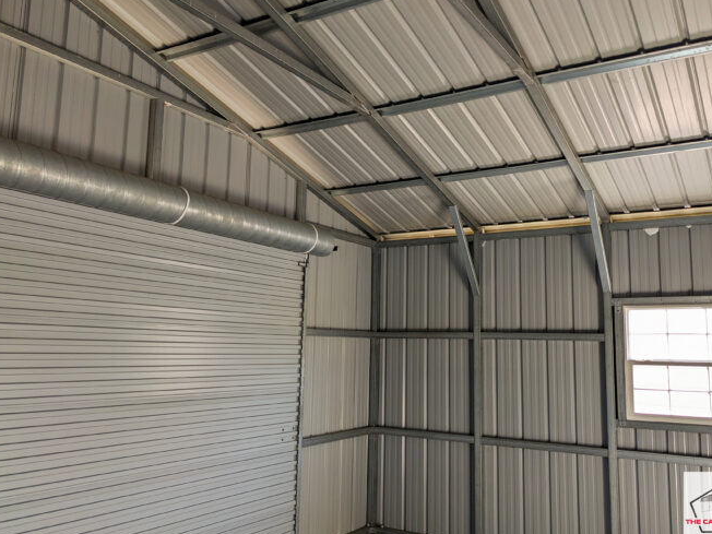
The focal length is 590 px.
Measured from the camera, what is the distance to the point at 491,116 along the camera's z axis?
234 inches

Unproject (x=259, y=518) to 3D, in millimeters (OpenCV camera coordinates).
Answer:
(-1093, 2848, 6679)

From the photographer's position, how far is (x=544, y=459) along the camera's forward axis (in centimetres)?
738

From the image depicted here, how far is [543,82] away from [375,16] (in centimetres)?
165

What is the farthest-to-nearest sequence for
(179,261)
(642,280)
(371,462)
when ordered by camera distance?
(371,462) → (642,280) → (179,261)

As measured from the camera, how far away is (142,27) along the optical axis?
564 centimetres

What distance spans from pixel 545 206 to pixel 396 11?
137 inches

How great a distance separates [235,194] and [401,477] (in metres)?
4.66

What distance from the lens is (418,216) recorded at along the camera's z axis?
824cm

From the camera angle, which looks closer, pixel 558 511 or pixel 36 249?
pixel 36 249

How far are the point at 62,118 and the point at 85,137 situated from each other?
24 centimetres

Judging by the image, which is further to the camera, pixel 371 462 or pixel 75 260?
pixel 371 462

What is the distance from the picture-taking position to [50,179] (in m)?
4.60

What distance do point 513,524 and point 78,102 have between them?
6.91 meters

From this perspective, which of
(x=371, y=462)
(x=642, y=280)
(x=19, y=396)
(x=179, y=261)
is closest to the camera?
(x=19, y=396)

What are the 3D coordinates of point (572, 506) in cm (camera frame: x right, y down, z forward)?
(268, 295, 716)

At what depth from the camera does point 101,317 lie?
5207 millimetres

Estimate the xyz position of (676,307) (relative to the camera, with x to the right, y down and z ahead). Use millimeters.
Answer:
(3778, 476, 6792)

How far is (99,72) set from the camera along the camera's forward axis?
5324 millimetres

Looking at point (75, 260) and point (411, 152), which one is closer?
point (75, 260)

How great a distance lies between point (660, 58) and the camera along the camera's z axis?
4.83 m

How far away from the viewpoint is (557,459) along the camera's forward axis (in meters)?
7.30

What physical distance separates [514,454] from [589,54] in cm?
500
